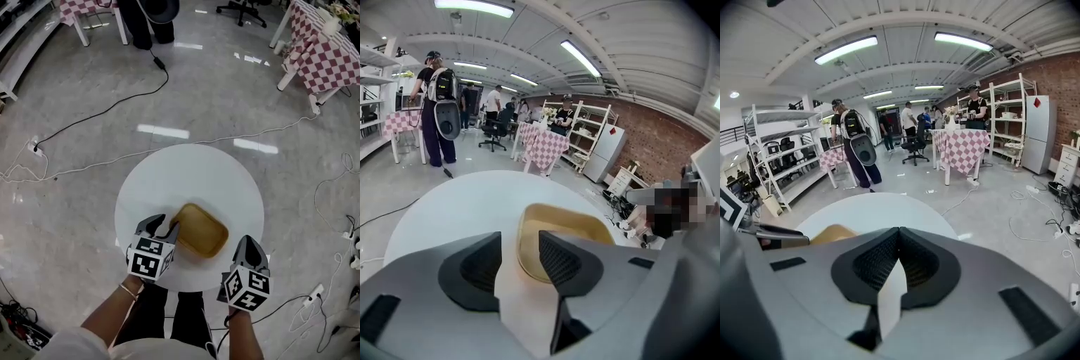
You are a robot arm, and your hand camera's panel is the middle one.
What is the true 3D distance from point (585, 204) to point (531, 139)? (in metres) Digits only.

1.252

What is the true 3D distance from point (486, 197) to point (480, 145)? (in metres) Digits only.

2.405

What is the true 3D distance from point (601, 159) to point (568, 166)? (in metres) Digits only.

0.940

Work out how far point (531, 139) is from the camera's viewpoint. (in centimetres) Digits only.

139.5

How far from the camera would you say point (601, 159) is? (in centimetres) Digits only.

253.2

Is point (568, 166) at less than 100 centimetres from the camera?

no

